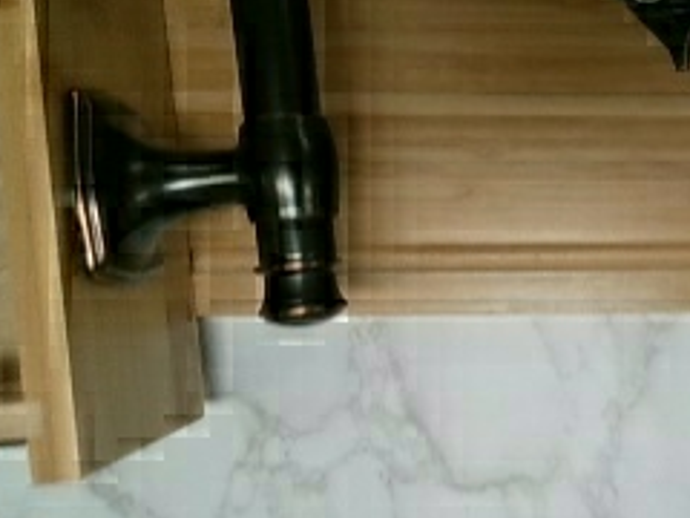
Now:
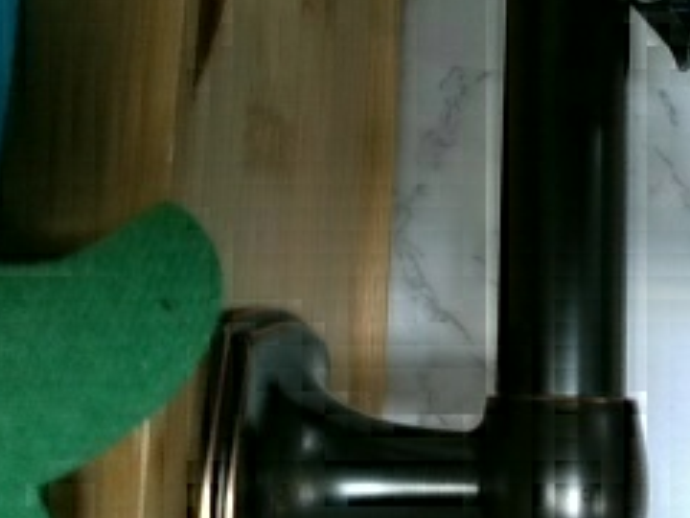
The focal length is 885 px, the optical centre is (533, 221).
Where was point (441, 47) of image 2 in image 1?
out of view
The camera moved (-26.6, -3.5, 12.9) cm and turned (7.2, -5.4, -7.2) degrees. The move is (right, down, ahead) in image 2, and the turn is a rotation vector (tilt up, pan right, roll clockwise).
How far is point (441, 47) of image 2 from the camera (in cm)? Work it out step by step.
Same point in image 1: out of view, so can't triangulate
Estimated depth ≈ 23.2 cm
